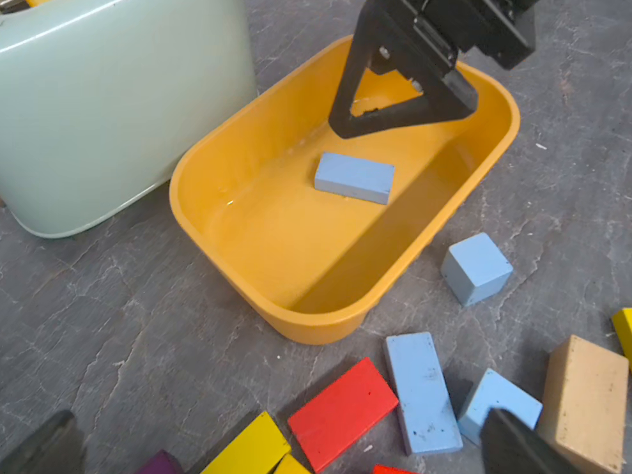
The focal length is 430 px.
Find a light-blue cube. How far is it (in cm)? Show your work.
Position in the image: (478, 270)
Opposite edges: (450, 286), (500, 251)
Apparent size = √((500 − 450)² + (286 − 251)²) = 61 px
Physical size ≈ 3.9 cm
Distance from the camera = focal length × physical size / apparent size = 430 × 3.9 / 61 = 27.5 cm
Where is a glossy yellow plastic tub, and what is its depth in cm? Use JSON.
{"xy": [312, 251], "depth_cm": 32.3}
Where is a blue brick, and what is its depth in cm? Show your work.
Position in the image: (350, 177)
Opposite edges: (317, 169), (391, 185)
Apparent size = √((391 − 317)² + (185 − 169)²) = 76 px
Physical size ≈ 5.9 cm
Distance from the camera = focal length × physical size / apparent size = 430 × 5.9 / 76 = 33.4 cm
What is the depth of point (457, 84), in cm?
19.4
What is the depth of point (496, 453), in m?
0.087
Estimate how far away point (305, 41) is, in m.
0.492
